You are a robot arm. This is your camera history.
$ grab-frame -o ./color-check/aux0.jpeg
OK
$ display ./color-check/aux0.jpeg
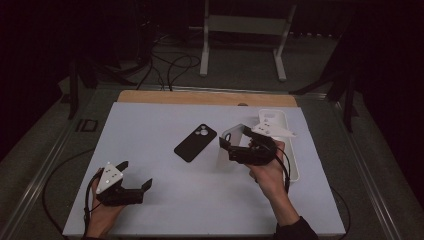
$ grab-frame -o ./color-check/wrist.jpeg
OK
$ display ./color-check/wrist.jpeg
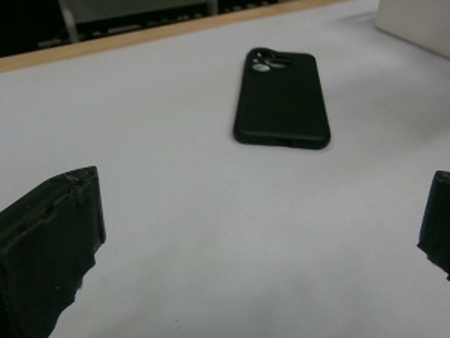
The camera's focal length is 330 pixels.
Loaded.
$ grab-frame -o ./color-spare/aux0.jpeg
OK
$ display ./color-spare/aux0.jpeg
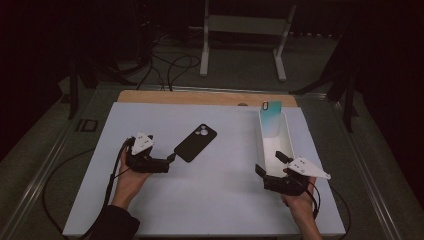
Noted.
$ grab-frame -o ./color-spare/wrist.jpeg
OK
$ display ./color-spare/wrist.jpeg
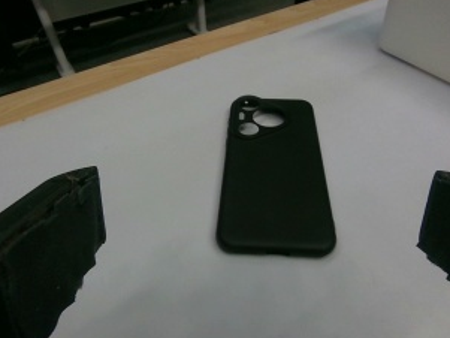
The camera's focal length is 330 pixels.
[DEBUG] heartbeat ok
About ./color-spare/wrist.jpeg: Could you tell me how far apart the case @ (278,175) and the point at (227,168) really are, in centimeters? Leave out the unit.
3.9
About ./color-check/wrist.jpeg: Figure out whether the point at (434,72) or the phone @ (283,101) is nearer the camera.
phone @ (283,101)
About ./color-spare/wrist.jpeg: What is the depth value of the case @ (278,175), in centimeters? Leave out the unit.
24.1
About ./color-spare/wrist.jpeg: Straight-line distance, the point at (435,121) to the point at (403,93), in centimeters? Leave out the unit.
4.9
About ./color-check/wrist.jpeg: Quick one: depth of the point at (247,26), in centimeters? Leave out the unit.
45.5
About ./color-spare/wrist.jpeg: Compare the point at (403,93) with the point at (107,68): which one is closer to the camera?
point at (403,93)
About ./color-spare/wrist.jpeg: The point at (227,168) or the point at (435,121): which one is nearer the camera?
point at (227,168)
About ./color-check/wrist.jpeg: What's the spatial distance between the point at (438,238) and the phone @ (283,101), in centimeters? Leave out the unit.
21.9
